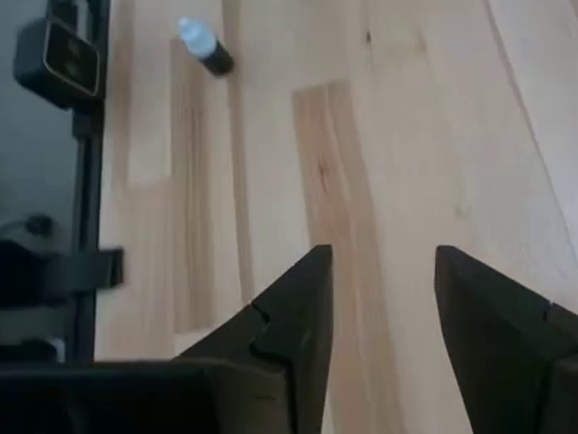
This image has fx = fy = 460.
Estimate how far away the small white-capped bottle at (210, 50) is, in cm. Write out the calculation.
True size: about 4.6 cm
Edges: (180, 20), (231, 71)
Size in the image = sqrt((231 - 180)^2 + (71 - 20)^2) = 72 px
Distance = focal length * true size / size in the image = 460 * 4.6 / 72 = 29.4 cm
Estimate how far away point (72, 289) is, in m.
0.280
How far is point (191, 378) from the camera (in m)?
0.035
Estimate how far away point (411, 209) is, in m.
0.254
